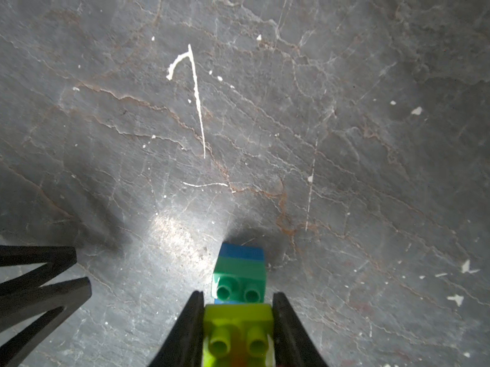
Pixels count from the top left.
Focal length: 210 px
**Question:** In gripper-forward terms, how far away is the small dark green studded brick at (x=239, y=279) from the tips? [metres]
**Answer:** 0.02 meters.

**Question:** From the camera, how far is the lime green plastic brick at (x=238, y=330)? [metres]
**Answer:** 0.08 meters.

